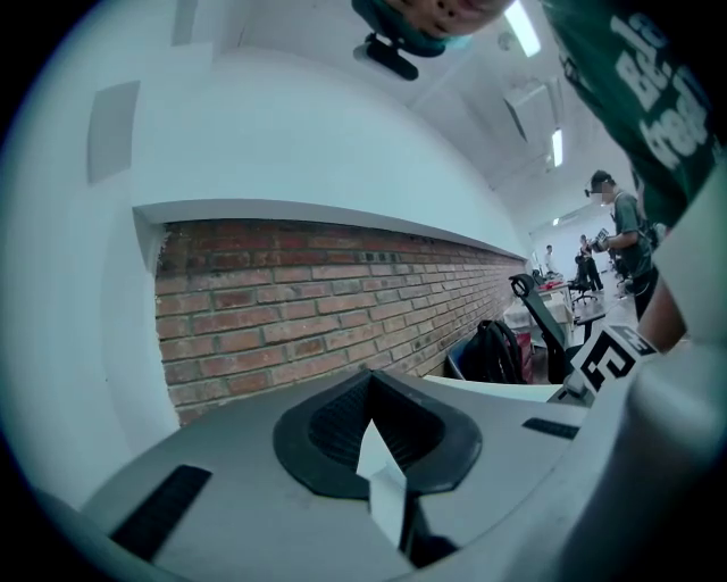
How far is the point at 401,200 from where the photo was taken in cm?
68.8

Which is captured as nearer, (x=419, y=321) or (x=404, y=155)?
(x=419, y=321)

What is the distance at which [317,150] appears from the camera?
500 millimetres

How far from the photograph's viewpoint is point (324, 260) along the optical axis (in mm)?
595

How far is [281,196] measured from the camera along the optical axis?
401 mm

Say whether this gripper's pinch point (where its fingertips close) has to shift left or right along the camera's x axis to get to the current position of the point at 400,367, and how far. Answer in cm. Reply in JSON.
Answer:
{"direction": "right", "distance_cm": 13.0}

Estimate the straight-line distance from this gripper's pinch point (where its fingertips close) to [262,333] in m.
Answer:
0.448

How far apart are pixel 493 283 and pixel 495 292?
96mm

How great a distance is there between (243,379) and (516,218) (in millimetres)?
4632

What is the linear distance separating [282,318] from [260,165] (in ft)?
1.485

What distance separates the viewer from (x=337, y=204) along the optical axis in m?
0.497

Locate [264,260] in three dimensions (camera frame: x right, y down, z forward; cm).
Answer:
(-31.7, -8.9, 48.4)

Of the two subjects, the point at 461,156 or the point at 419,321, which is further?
the point at 461,156

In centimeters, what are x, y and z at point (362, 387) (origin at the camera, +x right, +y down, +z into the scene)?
(-0.2, 5.9, 9.5)

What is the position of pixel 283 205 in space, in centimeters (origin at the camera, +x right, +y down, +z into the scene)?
(-22.9, -23.4, 42.1)

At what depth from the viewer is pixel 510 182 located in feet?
8.086

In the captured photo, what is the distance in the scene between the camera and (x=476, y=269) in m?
1.328

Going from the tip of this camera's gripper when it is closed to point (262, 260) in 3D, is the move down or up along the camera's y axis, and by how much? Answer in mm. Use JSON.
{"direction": "up", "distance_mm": 143}

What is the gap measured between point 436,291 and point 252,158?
0.978 metres

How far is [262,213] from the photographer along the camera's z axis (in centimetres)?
42.8

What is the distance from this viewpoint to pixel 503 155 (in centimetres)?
201.5

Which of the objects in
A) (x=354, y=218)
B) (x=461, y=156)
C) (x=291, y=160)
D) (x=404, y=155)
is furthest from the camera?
(x=461, y=156)

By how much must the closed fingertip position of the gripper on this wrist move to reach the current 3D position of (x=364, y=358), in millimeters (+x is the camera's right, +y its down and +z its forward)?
(-16, 190, 472)

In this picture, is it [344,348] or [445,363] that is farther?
[445,363]

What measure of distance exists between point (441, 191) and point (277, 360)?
1237mm

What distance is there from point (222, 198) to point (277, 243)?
0.733 ft

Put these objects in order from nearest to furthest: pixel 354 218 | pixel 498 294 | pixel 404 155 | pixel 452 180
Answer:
1. pixel 354 218
2. pixel 404 155
3. pixel 452 180
4. pixel 498 294
